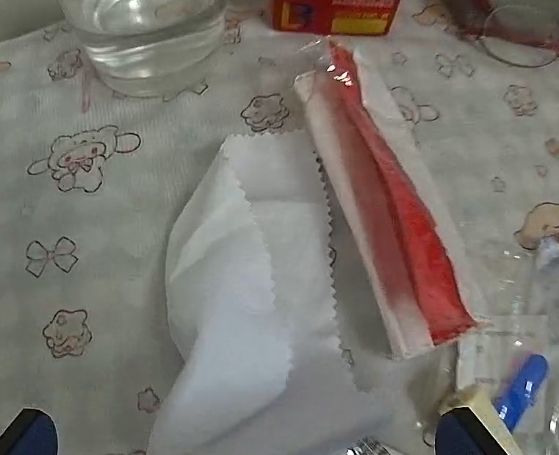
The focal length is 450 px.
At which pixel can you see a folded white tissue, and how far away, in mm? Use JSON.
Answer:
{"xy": [248, 298], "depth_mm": 137}

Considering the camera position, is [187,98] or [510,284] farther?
[187,98]

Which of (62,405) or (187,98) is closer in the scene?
(62,405)

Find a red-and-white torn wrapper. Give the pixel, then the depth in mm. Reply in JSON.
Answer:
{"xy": [388, 217], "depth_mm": 142}

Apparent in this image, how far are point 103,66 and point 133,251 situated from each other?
0.09 metres

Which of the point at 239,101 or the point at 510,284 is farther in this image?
the point at 239,101

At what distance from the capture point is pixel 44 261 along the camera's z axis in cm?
14.9

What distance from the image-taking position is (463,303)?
0.13m

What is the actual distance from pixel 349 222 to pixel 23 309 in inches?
4.69

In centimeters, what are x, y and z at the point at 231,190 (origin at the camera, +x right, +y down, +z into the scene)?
(-1.7, -1.4, 16.3)

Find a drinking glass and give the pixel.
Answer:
(153,18)

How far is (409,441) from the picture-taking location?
0.441ft

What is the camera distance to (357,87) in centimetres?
16.4

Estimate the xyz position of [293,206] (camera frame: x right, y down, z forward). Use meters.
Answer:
(0.005, -0.008, 0.165)

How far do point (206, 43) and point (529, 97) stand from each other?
0.532 ft

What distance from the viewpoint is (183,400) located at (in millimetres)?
116

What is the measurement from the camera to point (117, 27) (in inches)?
6.45

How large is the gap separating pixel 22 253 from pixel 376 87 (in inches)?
6.09

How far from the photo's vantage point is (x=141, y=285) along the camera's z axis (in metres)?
0.15

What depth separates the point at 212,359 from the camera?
0.12 metres
